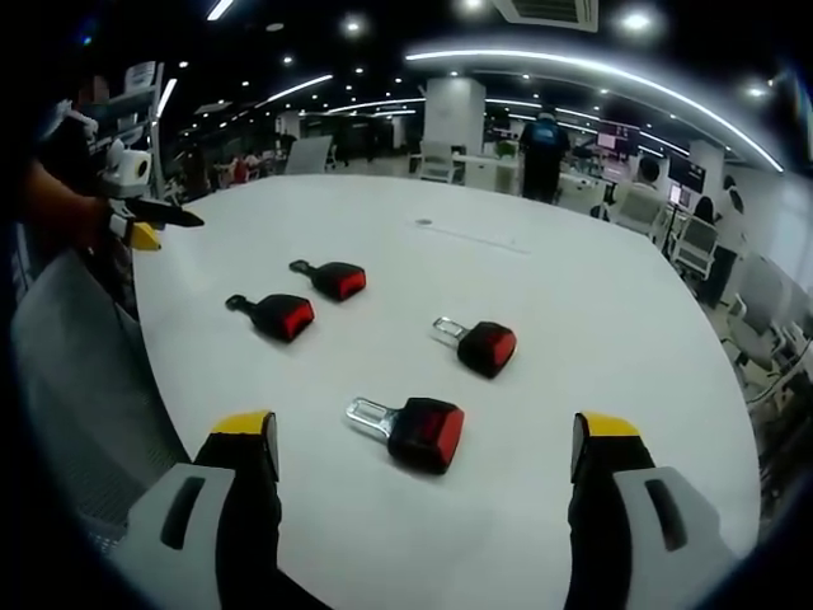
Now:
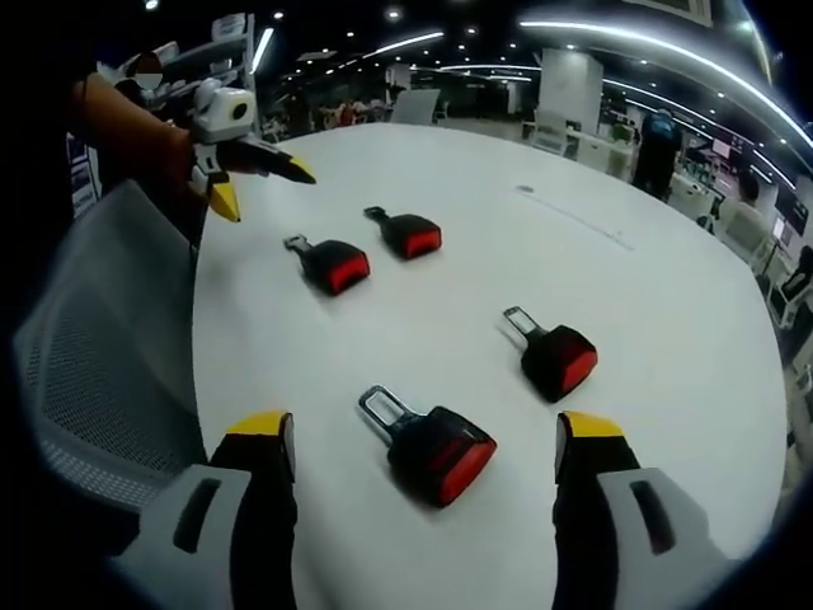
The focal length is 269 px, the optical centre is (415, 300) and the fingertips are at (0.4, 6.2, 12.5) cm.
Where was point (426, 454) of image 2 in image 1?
[416, 432]
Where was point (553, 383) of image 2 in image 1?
[486, 364]
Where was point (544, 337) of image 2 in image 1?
[469, 334]
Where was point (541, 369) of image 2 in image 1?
[475, 357]
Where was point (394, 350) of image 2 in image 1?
[356, 370]
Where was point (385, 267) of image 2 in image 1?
[325, 310]
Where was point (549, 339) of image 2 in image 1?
[474, 335]
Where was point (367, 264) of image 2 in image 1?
[311, 309]
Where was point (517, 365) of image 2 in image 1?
[455, 358]
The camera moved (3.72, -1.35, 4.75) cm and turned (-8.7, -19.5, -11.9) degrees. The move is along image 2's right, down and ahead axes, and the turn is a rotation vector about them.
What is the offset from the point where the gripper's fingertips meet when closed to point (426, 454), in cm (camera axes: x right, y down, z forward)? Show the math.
Same point in image 1: (416, 432)
Lens distortion: too large to triangulate
Depth ≈ 12.1 cm
Right of the camera ≈ 0.6 cm
Down from the camera ≈ 7.9 cm
Offset = (right, down, depth) - fingertips = (0.6, 7.9, 12.1) - (0.4, 6.2, 12.5) = (0.2, 1.7, -0.4) cm
Is that point where the fingertips would close? maybe
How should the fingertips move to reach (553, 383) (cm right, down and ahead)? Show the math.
Same point in image 1: (486, 364)
Lens distortion: too large to triangulate
Depth ≈ 15.9 cm
Right of the camera ≈ 9.3 cm
Down from the camera ≈ 5.6 cm
Offset = (right, down, depth) - fingertips = (9.3, 5.6, 15.9) - (0.4, 6.2, 12.5) = (8.9, -0.6, 3.4) cm
Is that point where the fingertips would close? no
